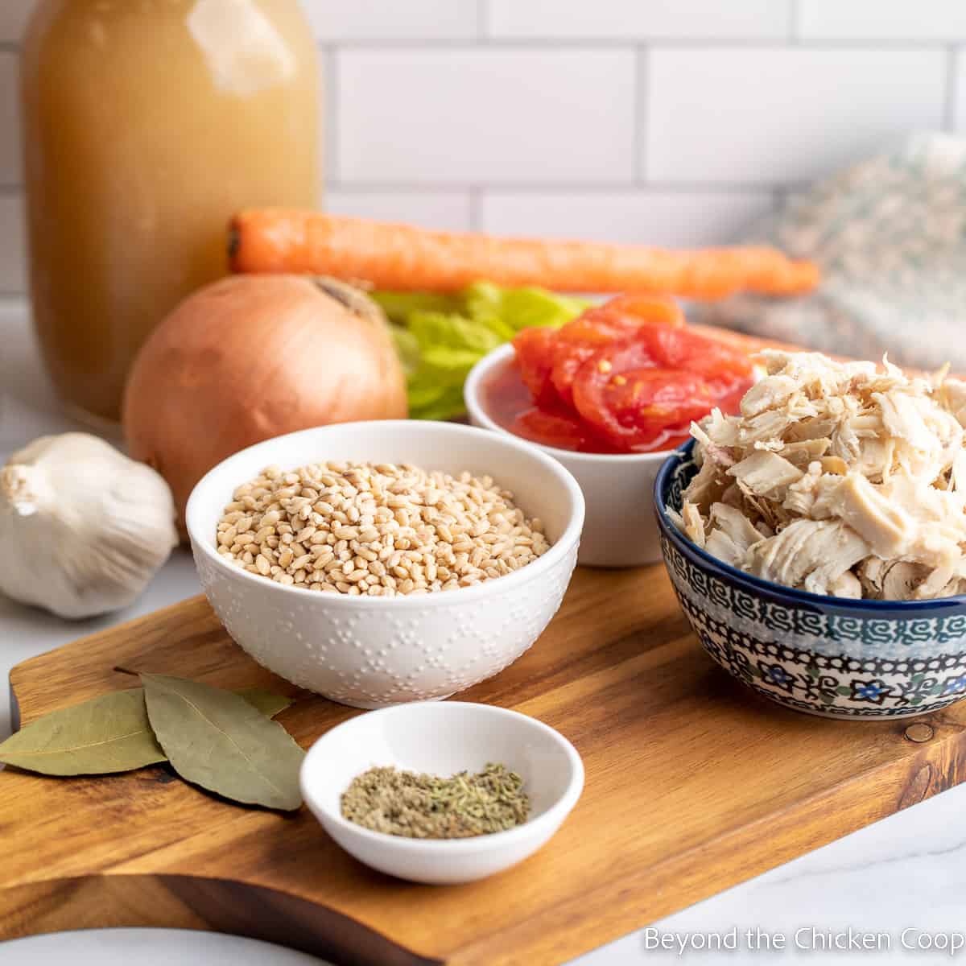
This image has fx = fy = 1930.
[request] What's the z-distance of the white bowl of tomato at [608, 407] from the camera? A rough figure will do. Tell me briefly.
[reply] Roughly 559 millimeters from the viewpoint.
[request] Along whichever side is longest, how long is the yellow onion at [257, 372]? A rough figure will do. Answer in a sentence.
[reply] It comes to about 85 millimeters.
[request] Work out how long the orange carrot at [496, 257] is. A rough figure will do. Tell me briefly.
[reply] Estimated 219 millimeters.
